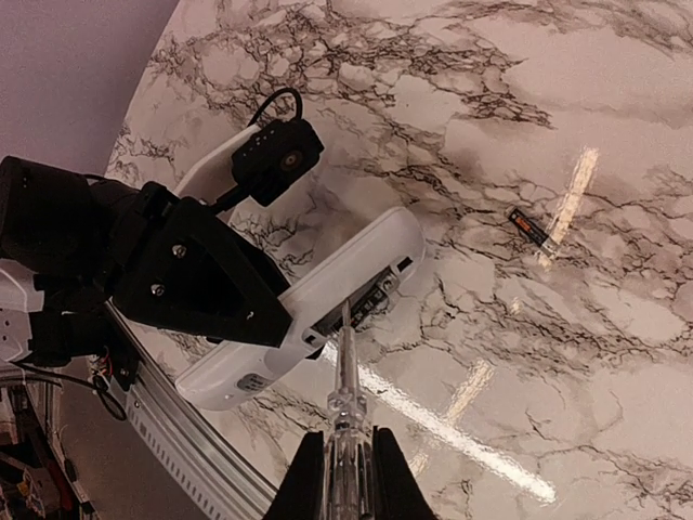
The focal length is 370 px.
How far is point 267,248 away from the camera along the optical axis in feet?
1.069

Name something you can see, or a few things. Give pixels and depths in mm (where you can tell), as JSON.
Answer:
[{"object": "thin clear-handled stick", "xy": [344, 363]}, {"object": "screwdriver", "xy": [347, 395], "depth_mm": 106}]

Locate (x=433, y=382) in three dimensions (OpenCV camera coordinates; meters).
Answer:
(0.068, 0.089, 0.249)

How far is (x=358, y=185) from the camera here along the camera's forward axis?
0.285 meters

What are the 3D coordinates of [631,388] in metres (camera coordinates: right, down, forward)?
(0.192, 0.085, 0.181)

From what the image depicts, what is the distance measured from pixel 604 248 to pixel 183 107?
1.487ft

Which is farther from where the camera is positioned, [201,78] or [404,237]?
[201,78]

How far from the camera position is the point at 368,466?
0.267ft

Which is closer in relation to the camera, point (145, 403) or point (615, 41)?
point (615, 41)

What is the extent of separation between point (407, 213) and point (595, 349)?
15.9 centimetres

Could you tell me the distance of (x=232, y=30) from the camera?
376 millimetres

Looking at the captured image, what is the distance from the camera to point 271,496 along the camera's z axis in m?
0.315

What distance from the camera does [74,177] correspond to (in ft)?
0.628

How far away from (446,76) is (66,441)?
0.927 metres

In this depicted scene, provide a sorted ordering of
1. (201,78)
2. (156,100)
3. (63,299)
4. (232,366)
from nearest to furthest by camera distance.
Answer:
1. (232,366)
2. (63,299)
3. (201,78)
4. (156,100)

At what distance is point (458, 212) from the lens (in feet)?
0.812

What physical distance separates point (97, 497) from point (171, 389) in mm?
449

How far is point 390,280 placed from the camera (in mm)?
172
